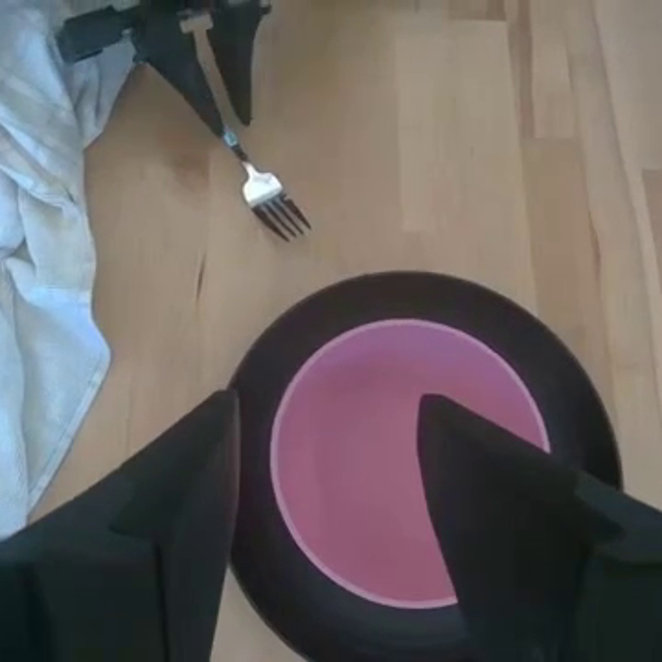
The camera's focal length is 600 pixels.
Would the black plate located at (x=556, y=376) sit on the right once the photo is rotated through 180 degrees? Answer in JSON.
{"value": "no"}

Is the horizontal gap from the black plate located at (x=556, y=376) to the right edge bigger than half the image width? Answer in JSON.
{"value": "no"}

